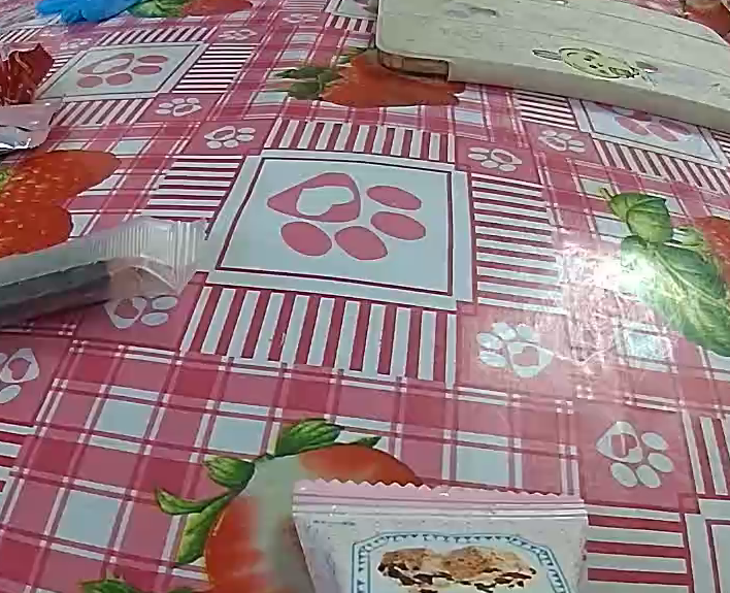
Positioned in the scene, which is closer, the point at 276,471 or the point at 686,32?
the point at 276,471

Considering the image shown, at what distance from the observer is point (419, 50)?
10.80 inches

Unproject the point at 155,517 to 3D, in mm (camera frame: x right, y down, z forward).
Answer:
(-42, 43, 116)

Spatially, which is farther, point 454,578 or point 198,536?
point 198,536

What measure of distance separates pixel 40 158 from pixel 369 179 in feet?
0.415

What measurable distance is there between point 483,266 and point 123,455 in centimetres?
10.8

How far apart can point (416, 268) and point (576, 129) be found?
12.6 centimetres

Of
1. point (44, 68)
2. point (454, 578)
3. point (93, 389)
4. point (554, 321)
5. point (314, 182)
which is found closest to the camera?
point (454, 578)

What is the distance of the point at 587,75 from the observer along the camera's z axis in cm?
27.1

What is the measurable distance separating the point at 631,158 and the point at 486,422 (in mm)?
155

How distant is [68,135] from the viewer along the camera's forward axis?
0.768 feet

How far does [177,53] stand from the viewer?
11.76 inches

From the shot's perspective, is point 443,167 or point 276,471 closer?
point 276,471

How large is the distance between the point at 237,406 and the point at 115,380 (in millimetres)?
31

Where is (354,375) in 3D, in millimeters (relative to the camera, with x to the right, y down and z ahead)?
(-2, 18, 146)

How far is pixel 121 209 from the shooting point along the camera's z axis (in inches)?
7.53

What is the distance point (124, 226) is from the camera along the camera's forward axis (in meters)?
0.156

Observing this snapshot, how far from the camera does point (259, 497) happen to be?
0.121 m

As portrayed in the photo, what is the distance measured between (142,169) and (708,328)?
0.189m

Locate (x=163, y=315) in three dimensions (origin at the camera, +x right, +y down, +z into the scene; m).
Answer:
(-0.051, 0.004, 0.158)

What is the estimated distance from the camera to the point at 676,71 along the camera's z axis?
0.301 meters

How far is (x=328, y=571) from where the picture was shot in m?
0.098

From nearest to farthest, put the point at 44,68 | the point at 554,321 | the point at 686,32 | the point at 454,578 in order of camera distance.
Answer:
1. the point at 454,578
2. the point at 554,321
3. the point at 44,68
4. the point at 686,32
